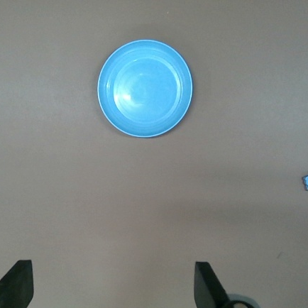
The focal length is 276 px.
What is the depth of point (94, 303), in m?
0.690
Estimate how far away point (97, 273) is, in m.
0.676
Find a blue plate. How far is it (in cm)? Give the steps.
Location: (145, 88)
Opposite edges: (144, 39), (144, 137)
Size in the image = 137 − 39 = 98 px
Physical size ≈ 19.9 cm
Distance from the camera = focal length × physical size / size in the image = 276 × 19.9 / 98 = 56.0 cm
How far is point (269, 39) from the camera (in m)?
0.572
